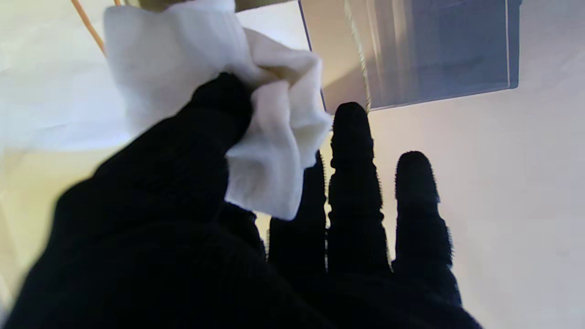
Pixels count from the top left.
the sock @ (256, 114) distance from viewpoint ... 9.8 centimeters.
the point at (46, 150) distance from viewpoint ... 47.7 centimeters.
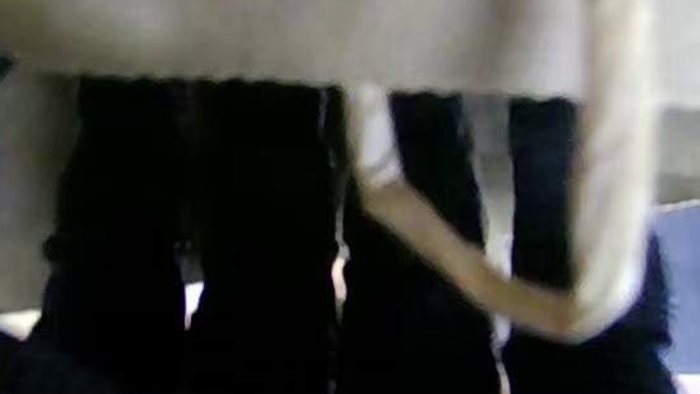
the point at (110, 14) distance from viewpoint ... 6.6 centimeters.
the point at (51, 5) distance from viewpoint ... 6.5 centimeters.
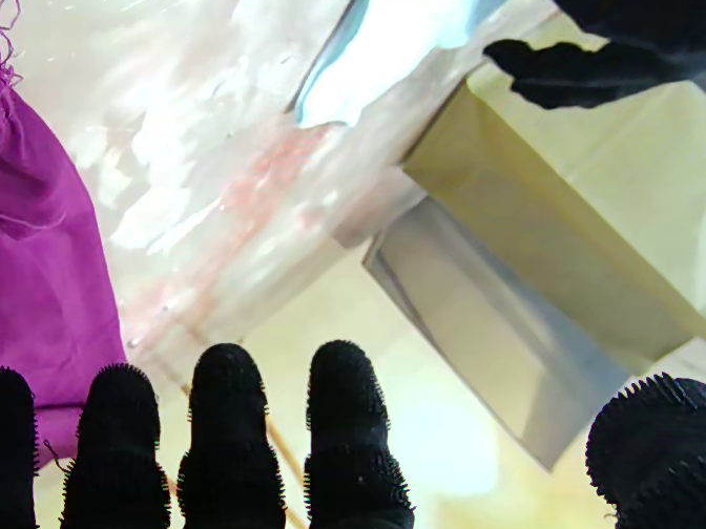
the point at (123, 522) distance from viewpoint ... 8.8 centimeters.
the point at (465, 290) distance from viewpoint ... 86.0 centimeters.
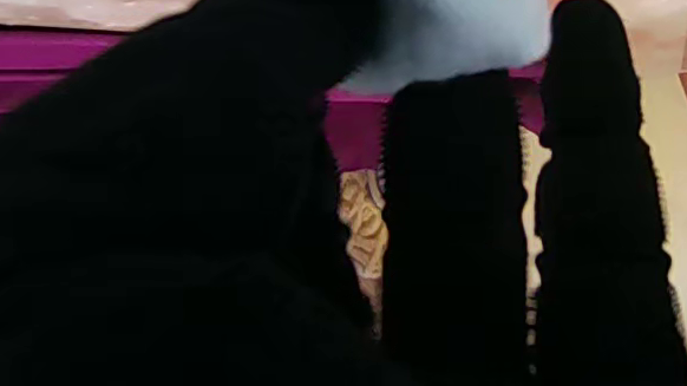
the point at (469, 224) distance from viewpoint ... 11.1 centimeters.
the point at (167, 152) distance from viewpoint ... 6.6 centimeters.
